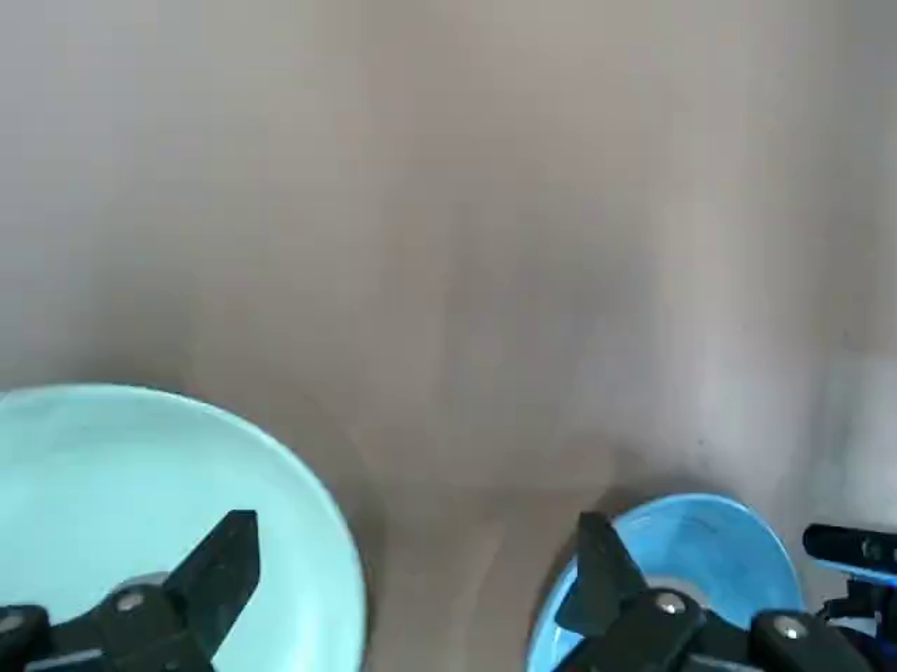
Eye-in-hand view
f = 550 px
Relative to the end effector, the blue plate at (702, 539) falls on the right.
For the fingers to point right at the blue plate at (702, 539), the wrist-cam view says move down.
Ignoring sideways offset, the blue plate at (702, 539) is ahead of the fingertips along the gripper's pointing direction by 0.155 meters.
